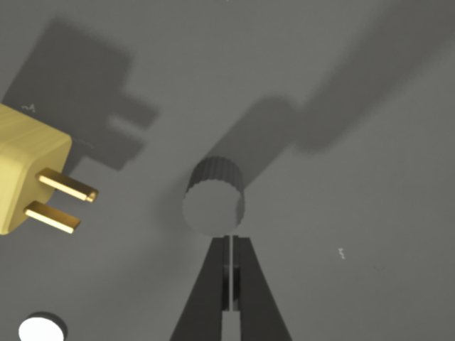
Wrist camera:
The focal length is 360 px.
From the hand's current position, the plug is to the left.
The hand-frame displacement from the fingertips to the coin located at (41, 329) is eight centimetres left, five centimetres down and three centimetres forward.
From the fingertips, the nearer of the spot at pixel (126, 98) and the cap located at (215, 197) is the cap located at (215, 197).
